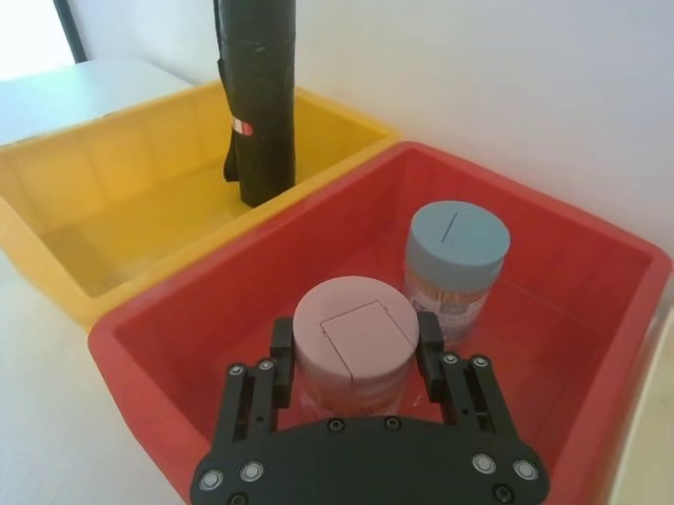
What's the camera depth reading for the spot at pixel x=158, y=100?
about 12.8in

From the camera, how far is the spot at pixel x=341, y=316?
about 6.5in

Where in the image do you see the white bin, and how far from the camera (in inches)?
no white bin visible

Which is further into the scene, the pink-lidded jar or the spot at pixel x=93, y=387?
the spot at pixel x=93, y=387

At which pixel can you see the red bin, and how far away, in inches?
x=590, y=274, 9.7in

